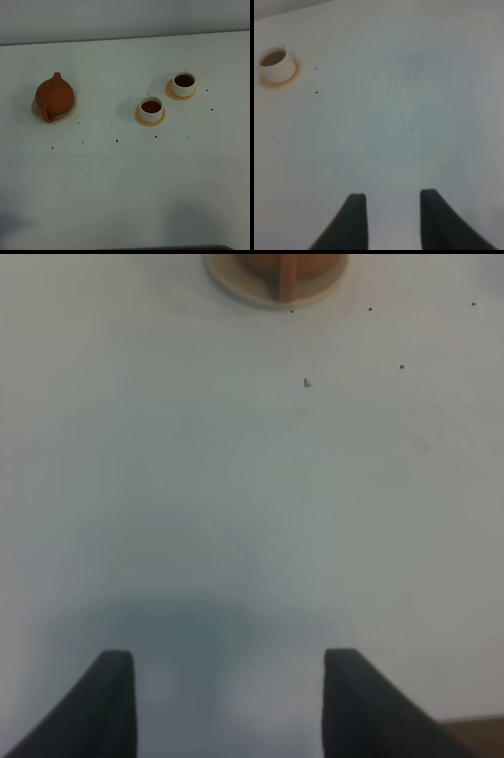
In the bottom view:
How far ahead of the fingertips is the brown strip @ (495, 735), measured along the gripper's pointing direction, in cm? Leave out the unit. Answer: 11.2
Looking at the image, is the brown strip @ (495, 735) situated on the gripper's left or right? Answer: right
